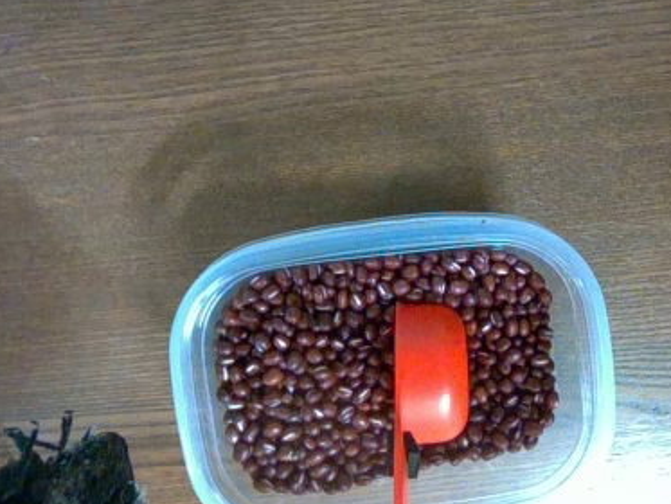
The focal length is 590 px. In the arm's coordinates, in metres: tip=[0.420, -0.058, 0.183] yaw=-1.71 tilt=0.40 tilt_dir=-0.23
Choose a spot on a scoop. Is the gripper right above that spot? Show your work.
Scoop: pixel (430, 355)
Going straight down, the gripper lands at: (407, 338)
Gap right in the image ≈ 0.009 m
Gap up in the image ≈ -0.007 m
Image right, in the arm's axes = (cos(yaw), sin(yaw)) = (cos(-1.71), sin(-1.71)) = (-0.139, -0.990)
Image up, in the arm's axes = (-sin(yaw), cos(yaw)) = (0.990, -0.139)
Move = gap right × image right + gap up × image up = 0.009 × (-0.139, -0.990) + (-0.007) × (0.990, -0.139) = (-0.008, -0.008) m
Goal = tip + move = (0.420, -0.058) + (-0.008, -0.008) = (0.412, -0.066) m
Distance to move = √((-0.008)² + (-0.008)²) = 0.011 m
Lined up (within 0.02 m)? 0.011 < 0.02, so yes
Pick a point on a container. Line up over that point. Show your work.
Container: pixel (474, 497)
Going straight down, the gripper lands at: (407, 338)
Gap right in the image ≈ 0.026 m
Gap up in the image ≈ -0.063 m
Image right, in the arm's axes = (cos(yaw), sin(yaw)) = (cos(-1.71), sin(-1.71)) = (-0.139, -0.990)
Image up, in the arm's axes = (-sin(yaw), cos(yaw)) = (0.990, -0.139)
Move = gap right × image right + gap up × image up = 0.026 × (-0.139, -0.990) + (-0.063) × (0.990, -0.139) = (-0.066, -0.017) m
Goal = tip + move = (0.420, -0.058) + (-0.066, -0.017) = (0.354, -0.075) m
Distance to move = √((-0.066)² + (-0.017)²) = 0.068 m
Lined up to begin with (within 0.02 m)? 0.068 ≥ 0.02, so no
